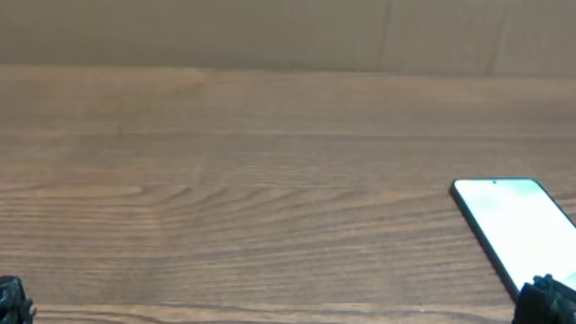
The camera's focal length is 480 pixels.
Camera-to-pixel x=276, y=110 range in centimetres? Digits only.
51.6
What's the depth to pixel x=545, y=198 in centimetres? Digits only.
39.6
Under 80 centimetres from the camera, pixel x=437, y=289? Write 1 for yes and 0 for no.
1
